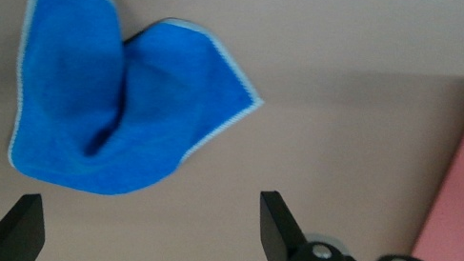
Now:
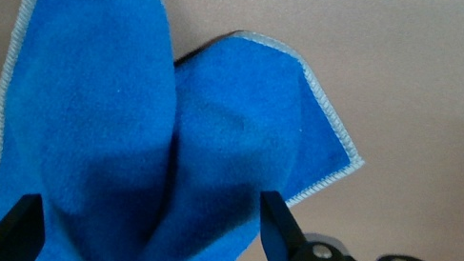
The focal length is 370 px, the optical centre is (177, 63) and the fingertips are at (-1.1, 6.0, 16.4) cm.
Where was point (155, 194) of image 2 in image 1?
[110, 119]
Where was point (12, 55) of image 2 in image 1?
[23, 42]
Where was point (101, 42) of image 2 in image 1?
[74, 32]
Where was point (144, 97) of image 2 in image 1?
[100, 64]
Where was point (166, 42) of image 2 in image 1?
[115, 30]
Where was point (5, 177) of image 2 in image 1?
[25, 117]
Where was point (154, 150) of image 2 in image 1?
[108, 94]
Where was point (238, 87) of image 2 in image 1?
[164, 54]
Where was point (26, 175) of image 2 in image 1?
[37, 115]
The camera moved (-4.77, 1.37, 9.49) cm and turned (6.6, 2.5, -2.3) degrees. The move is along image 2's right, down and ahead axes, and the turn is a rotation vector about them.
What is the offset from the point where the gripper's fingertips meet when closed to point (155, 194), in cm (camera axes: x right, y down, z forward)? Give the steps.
In image 1: (110, 119)
Lens distortion: small
Without the rotation = (110, 119) rotated by (-6.6, -2.5, 2.3) degrees = (88, 161)
Shift in x = 88 − 155 = -67 px
Pixels from centre = 88 − 177 = -89 px
Depth = (focal length × move right − pixels from centre × move ahead) ÷ shift = (370 × (-4.77) − (-89) × 9.49) ÷ (-67) = (-1764.9 − (-844.61)) ÷ (-67) = -920.29 ÷ (-67) = 13.7 cm
Right of the camera = (x − centre x) × depth ÷ focal length = (155 − 177) × 13.7 ÷ 370 = -0.8 cm
Down from the camera = (y − centre y) × depth ÷ focal length = (194 − 63) × 13.7 ÷ 370 = 4.9 cm
From the fingertips = (right, down, depth) − fingertips = (-0.8, 4.9, 13.7) − (-1.1, 6.0, 16.4) = (0.3, -1.1, -2.7) cm
If I closed now, would that point be between the fingertips? maybe
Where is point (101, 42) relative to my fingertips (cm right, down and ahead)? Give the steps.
In image 1: (74, 32)
Lens distortion: small
Without the rotation = (74, 32) rotated by (-6.6, -2.5, 2.3) degrees = (57, 70)
Shift in x = 57 − 101 = -44 px
Pixels from centre = 57 − 177 = -120 px
Depth = (focal length × move right − pixels from centre × move ahead) ÷ shift = (370 × (-4.77) − (-120) × 9.49) ÷ (-44) = (-1764.9 − (-1138.8)) ÷ (-44) = -626.1 ÷ (-44) = 14.2 cm
Right of the camera = (x − centre x) × depth ÷ focal length = (101 − 177) × 14.2 ÷ 370 = -2.9 cm
Down from the camera = (y − centre y) × depth ÷ focal length = (42 − 63) × 14.2 ÷ 370 = -0.8 cm
From the fingertips = (right, down, depth) − fingertips = (-2.9, -0.8, 14.2) − (-1.1, 6.0, 16.4) = (-1.8, -6.8, -2.2) cm
If I closed now, would that point be between the fingertips? no
